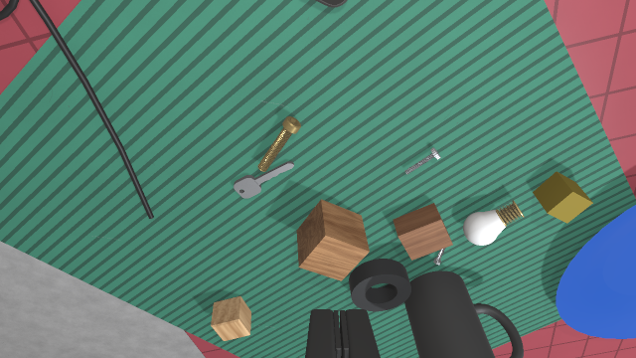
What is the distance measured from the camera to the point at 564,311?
0.468 metres

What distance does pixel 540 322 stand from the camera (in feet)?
1.700

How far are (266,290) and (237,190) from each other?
0.138m

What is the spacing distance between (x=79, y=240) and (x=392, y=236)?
0.899 ft

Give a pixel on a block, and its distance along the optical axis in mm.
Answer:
(422, 232), 372 mm

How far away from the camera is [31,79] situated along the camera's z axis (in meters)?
0.282

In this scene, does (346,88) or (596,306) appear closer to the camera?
(346,88)

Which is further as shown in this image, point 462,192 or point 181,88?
point 462,192

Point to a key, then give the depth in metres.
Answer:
[253,183], 0.346 metres

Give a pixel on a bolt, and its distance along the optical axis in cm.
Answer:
[279,142], 31.7 cm

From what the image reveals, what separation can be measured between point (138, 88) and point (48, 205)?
0.138 meters

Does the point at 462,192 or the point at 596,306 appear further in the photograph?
the point at 596,306

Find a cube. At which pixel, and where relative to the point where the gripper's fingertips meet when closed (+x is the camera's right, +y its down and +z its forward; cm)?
(331, 241), offset (0.2, -0.8, 16.8)

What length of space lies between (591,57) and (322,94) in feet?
0.619

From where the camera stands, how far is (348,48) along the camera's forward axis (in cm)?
28.5

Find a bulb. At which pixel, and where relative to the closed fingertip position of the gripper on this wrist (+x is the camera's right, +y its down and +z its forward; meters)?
[489, 224], offset (0.137, -0.018, 0.199)

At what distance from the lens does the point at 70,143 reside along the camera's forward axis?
1.031 feet

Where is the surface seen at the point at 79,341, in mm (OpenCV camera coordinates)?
(-994, 676, 1821)

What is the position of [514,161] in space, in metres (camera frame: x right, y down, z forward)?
(0.160, -0.014, 0.358)

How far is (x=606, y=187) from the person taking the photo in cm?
38.5

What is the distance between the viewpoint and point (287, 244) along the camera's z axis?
0.398 m

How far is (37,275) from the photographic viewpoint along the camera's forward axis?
5.085ft
